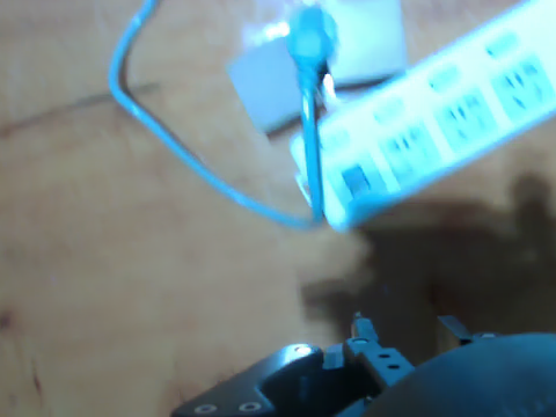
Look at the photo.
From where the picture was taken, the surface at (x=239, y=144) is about 39.8 centimeters away.
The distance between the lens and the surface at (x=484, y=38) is 33.8 centimeters.
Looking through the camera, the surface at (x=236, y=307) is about 41.5 centimeters away.
